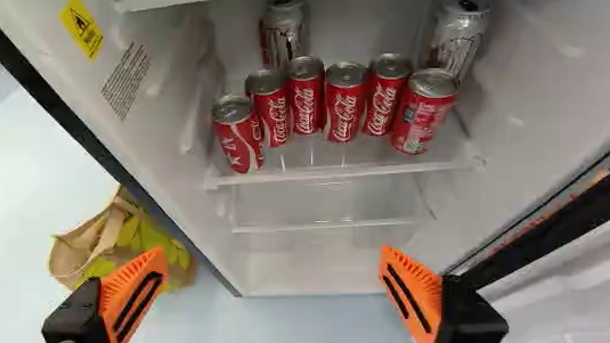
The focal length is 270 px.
Edge to edge, the small red can located at column 391, row 67 spans four centimetres.
Checking the small red can located at column 391, row 67 against the yellow warning label located at column 78, row 19, the one with less depth is the yellow warning label.
Seen from the camera, the silver can located at column 462, row 16 lies at a depth of thirty centimetres.
The real-world distance between the silver can located at column 462, row 16 and the small red can located at column 391, row 67 is approximately nine centimetres.
Lengthwise, the small red can located at column 391, row 67 comes in at around eleven centimetres.
